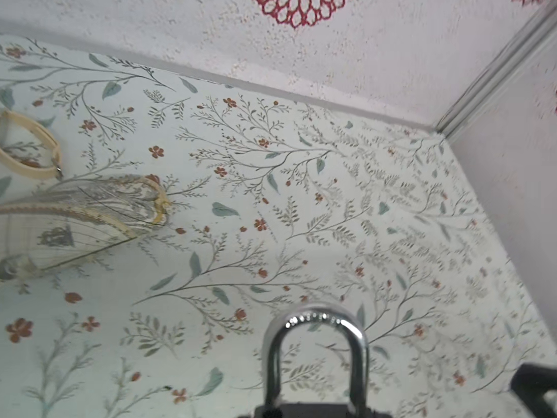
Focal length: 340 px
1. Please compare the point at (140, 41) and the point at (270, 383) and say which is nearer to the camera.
The point at (270, 383)
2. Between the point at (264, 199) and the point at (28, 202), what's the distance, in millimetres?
230 mm
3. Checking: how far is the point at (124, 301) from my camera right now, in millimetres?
318 mm
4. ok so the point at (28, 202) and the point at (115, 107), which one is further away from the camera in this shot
The point at (115, 107)
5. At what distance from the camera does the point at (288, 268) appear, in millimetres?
400 mm
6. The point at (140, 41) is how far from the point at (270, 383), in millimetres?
539 mm
